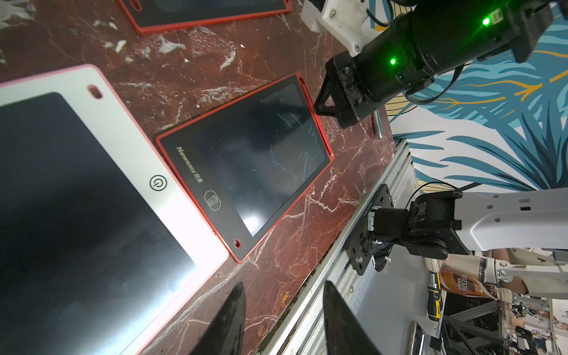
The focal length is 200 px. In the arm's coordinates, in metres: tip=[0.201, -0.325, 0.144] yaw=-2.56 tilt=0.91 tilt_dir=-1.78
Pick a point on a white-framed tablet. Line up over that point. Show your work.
White-framed tablet: pixel (111, 248)
Spot straight below the gripper: (195, 247)
Gap right in the picture ≈ -0.061 m
Gap up in the picture ≈ 0.008 m
Picture right, in the arm's axes = (cos(yaw), sin(yaw)) = (cos(-2.56), sin(-2.56)) = (-0.836, -0.549)
Picture up, in the arm's axes = (-sin(yaw), cos(yaw)) = (0.549, -0.836)
Move = gap right * picture right + gap up * picture up = -0.061 * (-0.836, -0.549) + 0.008 * (0.549, -0.836) = (0.055, 0.027) m
Target = tip + move = (0.201, -0.325) + (0.055, 0.027) = (0.256, -0.298) m
Length of the move = sqrt(0.055^2 + 0.027^2) = 0.061 m
Lined up to begin with (within 0.02 m)? 0.061 >= 0.02, so no
